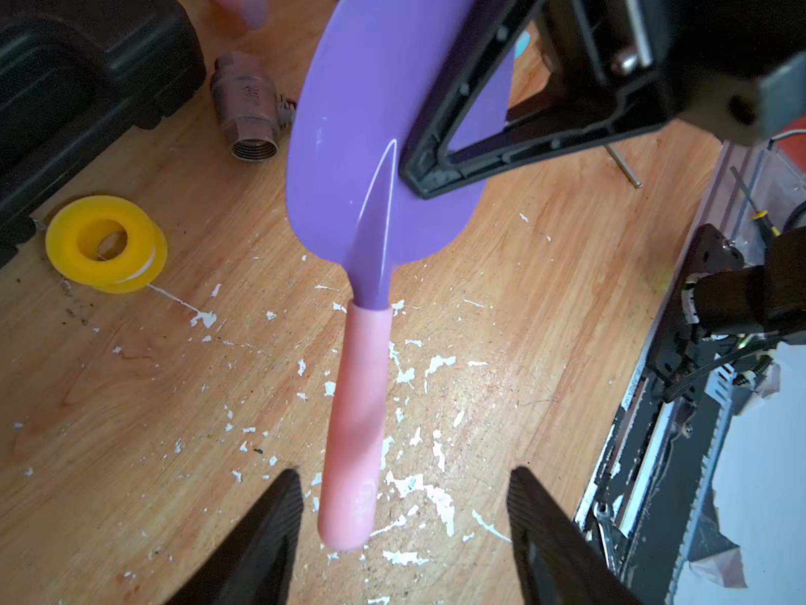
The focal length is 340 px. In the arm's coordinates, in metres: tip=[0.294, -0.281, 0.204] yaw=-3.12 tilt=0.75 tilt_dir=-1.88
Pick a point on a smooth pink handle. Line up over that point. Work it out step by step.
Smooth pink handle: pixel (358, 414)
Spot straight below the gripper: (379, 461)
Error right in the image ≈ -0.009 m
Error up in the image ≈ 0.015 m
Image right, in the arm's axes = (cos(yaw), sin(yaw)) = (cos(-3.12), sin(-3.12)) = (-1.000, -0.022)
Image up, in the arm's axes = (-sin(yaw), cos(yaw)) = (0.022, -1.000)
Move = error right × image right + error up × image up = -0.009 × (-1.000, -0.022) + 0.015 × (0.022, -1.000) = (0.009, -0.015) m
Goal = tip + move = (0.294, -0.281) + (0.009, -0.015) = (0.303, -0.296) m
Length of the move = √(0.009² + (-0.015)²) = 0.017 m
Lined up already (within 0.02 m)? 0.017 < 0.02, so yes
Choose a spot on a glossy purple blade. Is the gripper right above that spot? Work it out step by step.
Glossy purple blade: pixel (361, 221)
Spot straight below the gripper: (379, 461)
Error right in the image ≈ -0.012 m
Error up in the image ≈ 0.075 m
Image right, in the arm's axes = (cos(yaw), sin(yaw)) = (cos(-3.12), sin(-3.12)) = (-1.000, -0.022)
Image up, in the arm's axes = (-sin(yaw), cos(yaw)) = (0.022, -1.000)
Move = error right × image right + error up × image up = -0.012 × (-1.000, -0.022) + 0.075 × (0.022, -1.000) = (0.014, -0.075) m
Goal = tip + move = (0.294, -0.281) + (0.014, -0.075) = (0.308, -0.356) m
Length of the move = √(0.014² + (-0.075)²) = 0.076 m
Lined up (within 0.02 m)? 0.076 ≥ 0.02, so no
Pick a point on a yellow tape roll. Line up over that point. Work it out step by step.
Yellow tape roll: pixel (96, 217)
Spot straight below the gripper: (379, 461)
Error right in the image ≈ -0.162 m
Error up in the image ≈ 0.124 m
Image right, in the arm's axes = (cos(yaw), sin(yaw)) = (cos(-3.12), sin(-3.12)) = (-1.000, -0.022)
Image up, in the arm's axes = (-sin(yaw), cos(yaw)) = (0.022, -1.000)
Move = error right × image right + error up × image up = -0.162 × (-1.000, -0.022) + 0.124 × (0.022, -1.000) = (0.165, -0.120) m
Goal = tip + move = (0.294, -0.281) + (0.165, -0.120) = (0.459, -0.401) m
Length of the move = √(0.165² + (-0.120)²) = 0.204 m
Lined up already (within 0.02 m)? 0.204 ≥ 0.02, so no
